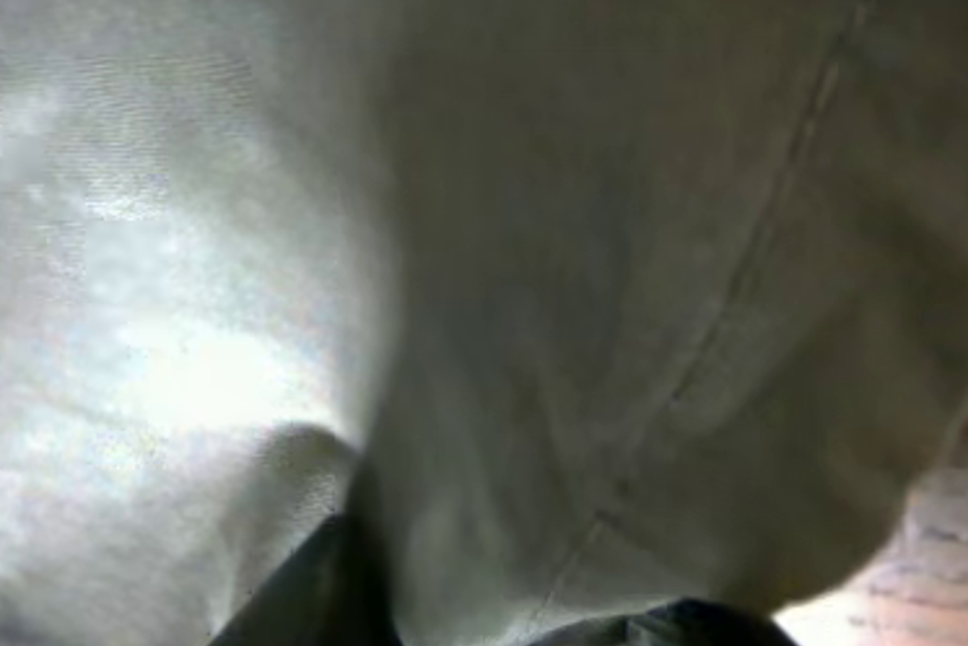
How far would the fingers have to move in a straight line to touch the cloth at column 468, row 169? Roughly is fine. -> 5 cm.
